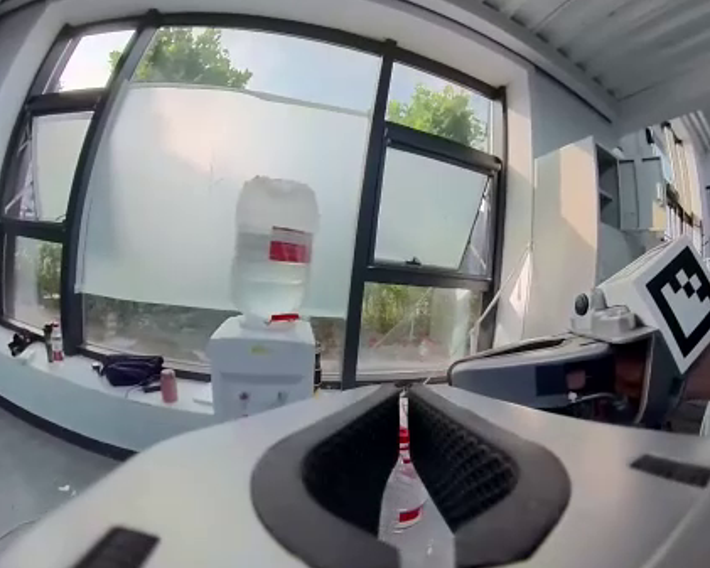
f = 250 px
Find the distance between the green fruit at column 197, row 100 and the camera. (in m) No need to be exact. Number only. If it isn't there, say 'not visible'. not visible
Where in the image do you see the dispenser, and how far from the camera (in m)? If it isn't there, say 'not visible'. column 262, row 366, 0.7 m
